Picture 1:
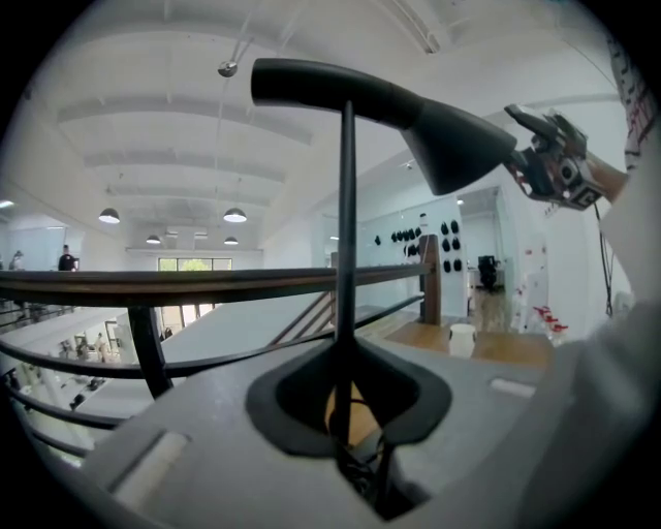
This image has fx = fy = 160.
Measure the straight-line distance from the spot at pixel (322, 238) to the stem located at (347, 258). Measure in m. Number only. 3.77
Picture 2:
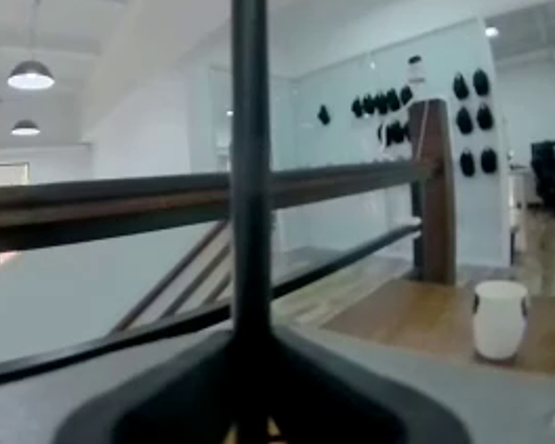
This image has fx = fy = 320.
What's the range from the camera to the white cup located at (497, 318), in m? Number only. 0.43
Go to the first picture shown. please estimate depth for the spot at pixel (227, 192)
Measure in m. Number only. 4.22
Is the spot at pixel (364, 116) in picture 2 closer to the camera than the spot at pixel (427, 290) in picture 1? No
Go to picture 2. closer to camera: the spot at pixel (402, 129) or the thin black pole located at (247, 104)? thin black pole located at (247, 104)
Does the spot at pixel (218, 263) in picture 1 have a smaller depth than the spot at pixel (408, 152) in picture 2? No
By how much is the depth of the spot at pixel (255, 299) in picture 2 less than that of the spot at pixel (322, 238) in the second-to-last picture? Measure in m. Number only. 3.70
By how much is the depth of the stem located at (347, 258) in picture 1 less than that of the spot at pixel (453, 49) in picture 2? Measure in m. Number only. 2.85
